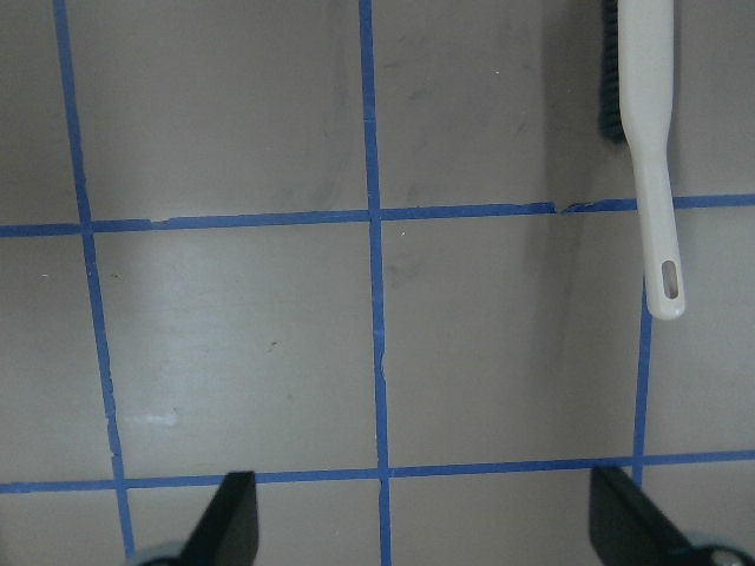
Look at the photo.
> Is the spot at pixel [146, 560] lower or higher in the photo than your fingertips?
lower
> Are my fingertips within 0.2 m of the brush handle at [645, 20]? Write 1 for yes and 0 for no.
0
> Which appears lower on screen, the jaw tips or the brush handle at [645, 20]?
the jaw tips
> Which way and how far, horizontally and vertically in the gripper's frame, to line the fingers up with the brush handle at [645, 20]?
right by 0.179 m and up by 0.225 m
